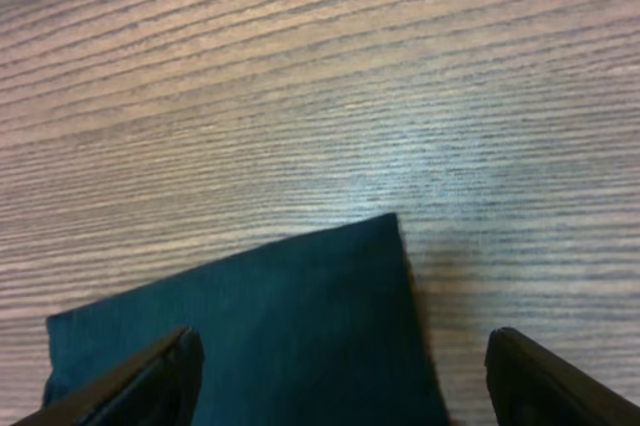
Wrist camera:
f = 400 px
Q: Is the black fabric near (x=298, y=309) located on the left relative to the gripper in this image?
(A) Yes
(B) No
A: A
Q: How far forward, along the gripper's axis, is the black fabric near (x=298, y=309) from the tips of the jaws?
(A) 5.3 cm
(B) 8.0 cm
(C) 3.5 cm
A: A
